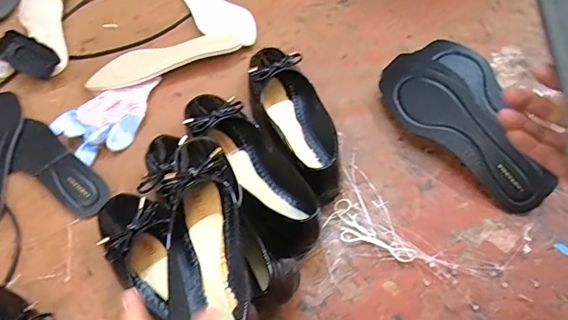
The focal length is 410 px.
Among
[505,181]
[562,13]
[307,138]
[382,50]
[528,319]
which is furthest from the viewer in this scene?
[382,50]

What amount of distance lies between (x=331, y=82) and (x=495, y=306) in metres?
0.348

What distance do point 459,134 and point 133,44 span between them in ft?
1.707

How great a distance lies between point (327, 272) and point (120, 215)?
0.248 meters

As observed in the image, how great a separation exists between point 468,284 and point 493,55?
0.349 meters

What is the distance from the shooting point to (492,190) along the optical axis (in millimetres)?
474

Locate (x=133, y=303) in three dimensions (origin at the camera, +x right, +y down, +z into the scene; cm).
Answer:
(-10.7, 10.2, 29.2)

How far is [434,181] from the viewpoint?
0.493 m

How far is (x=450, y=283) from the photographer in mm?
430

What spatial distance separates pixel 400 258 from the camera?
17.52 inches

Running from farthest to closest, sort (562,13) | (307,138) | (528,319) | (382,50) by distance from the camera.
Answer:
1. (382,50)
2. (307,138)
3. (528,319)
4. (562,13)

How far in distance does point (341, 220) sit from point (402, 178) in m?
0.094

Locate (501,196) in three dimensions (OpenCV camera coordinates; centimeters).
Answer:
(24.9, 4.1, 47.1)

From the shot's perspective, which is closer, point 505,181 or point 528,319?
point 528,319

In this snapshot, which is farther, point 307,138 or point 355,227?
point 307,138

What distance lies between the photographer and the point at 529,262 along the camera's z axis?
43.8cm

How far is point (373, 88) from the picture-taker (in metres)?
0.568

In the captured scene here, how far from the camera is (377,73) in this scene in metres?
0.587

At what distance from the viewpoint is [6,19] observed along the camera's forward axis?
71.9cm

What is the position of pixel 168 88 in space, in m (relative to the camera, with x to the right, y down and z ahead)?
(-0.167, -0.103, 0.594)

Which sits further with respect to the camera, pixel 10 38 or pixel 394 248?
pixel 10 38

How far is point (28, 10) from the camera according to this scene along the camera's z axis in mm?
730

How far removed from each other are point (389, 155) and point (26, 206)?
1.487 feet
